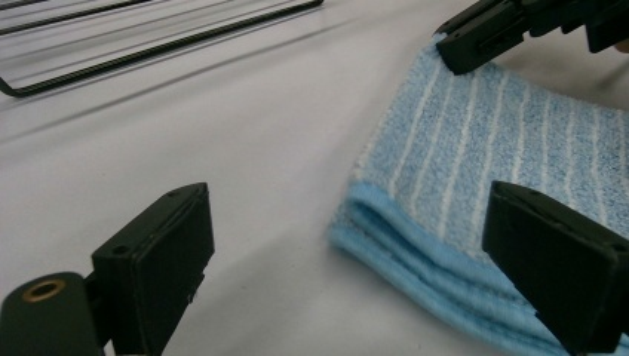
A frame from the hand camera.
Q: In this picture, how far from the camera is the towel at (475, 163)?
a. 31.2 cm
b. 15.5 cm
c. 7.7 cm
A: b
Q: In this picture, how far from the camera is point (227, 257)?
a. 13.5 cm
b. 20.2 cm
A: a
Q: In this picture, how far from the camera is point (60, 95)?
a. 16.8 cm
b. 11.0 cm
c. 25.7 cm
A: a
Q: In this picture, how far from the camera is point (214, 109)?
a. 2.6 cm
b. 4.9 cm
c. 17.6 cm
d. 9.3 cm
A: c
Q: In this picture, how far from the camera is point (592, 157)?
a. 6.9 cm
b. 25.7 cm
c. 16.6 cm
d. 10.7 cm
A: c
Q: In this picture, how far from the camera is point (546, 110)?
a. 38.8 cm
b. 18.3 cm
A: b
